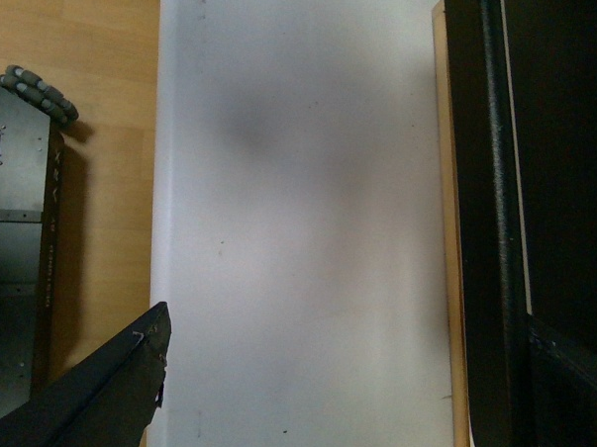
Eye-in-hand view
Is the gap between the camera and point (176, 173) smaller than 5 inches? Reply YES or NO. NO
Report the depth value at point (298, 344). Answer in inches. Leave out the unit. 9.2
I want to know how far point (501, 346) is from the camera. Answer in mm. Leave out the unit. 87
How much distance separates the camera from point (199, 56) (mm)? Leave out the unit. 236
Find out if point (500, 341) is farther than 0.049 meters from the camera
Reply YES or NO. YES
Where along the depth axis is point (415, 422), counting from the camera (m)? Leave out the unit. 0.252
